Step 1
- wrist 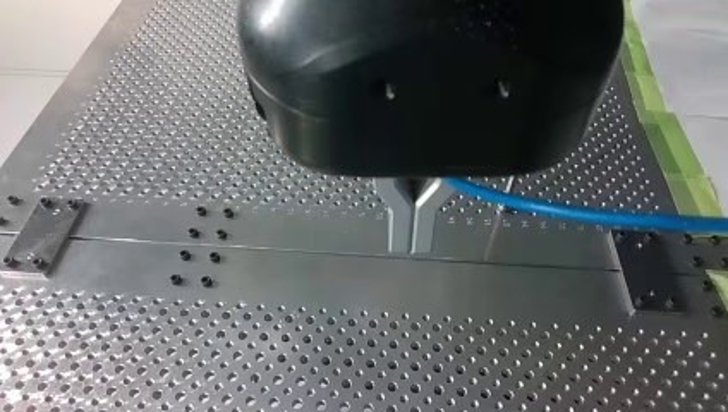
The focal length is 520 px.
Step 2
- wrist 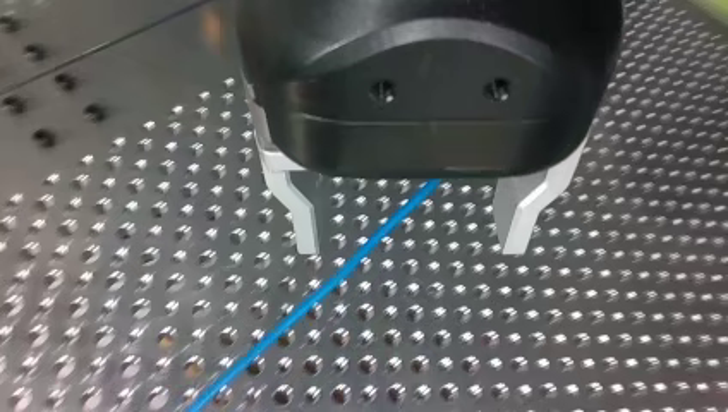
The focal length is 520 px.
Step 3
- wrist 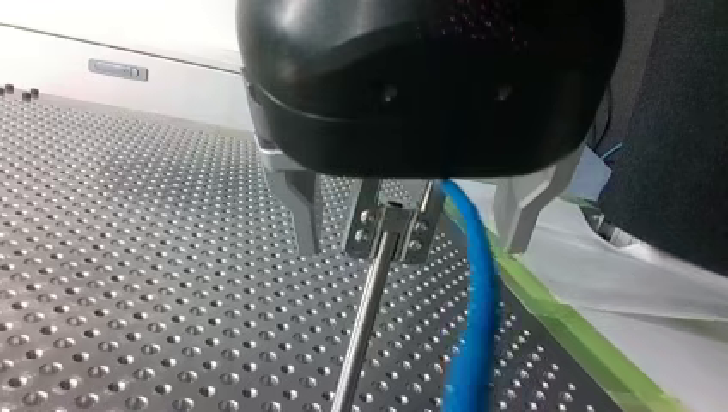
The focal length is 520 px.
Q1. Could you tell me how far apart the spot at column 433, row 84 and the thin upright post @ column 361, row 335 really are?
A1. 13.0 centimetres.

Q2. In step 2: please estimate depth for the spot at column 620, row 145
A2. 39.3 centimetres.

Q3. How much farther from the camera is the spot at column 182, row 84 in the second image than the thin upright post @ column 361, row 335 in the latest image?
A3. 14.0 centimetres.

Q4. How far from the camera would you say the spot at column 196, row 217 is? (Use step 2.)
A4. 28.9 centimetres.

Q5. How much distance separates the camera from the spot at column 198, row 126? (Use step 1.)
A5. 67.1 centimetres.

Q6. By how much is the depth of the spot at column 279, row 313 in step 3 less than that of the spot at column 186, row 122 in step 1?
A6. 34.7 centimetres.

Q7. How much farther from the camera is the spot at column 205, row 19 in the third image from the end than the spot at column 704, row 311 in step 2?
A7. 50.4 centimetres.

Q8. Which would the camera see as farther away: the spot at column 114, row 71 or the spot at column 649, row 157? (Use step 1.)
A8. The spot at column 114, row 71.

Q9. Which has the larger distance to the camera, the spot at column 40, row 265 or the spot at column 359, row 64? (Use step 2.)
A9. The spot at column 40, row 265.

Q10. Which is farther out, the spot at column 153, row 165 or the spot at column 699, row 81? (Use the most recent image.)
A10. The spot at column 699, row 81.

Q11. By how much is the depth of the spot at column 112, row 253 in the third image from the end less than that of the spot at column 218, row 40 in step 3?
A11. 75.3 centimetres.

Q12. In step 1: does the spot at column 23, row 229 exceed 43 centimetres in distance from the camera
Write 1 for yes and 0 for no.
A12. 1

